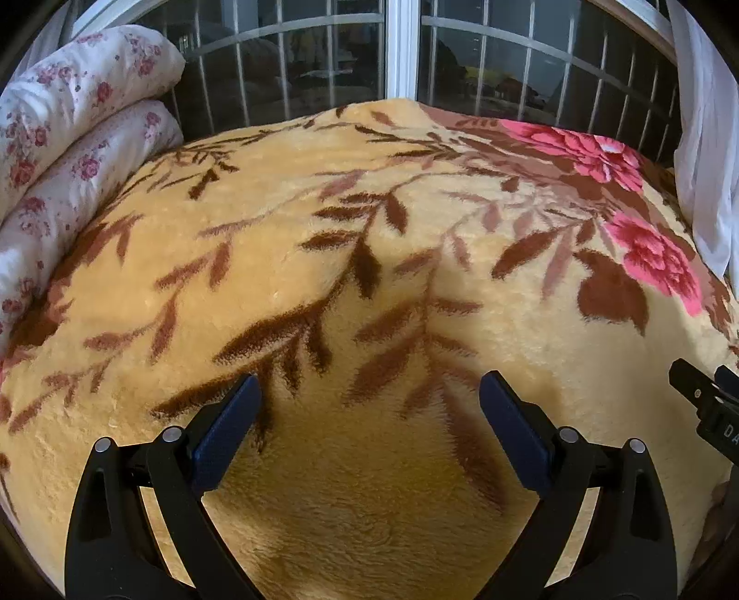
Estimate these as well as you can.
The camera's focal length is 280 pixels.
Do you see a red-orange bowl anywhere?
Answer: no
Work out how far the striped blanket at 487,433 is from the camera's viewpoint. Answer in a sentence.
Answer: I can't see the striped blanket here.
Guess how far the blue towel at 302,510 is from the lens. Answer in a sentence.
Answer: I don't see a blue towel.
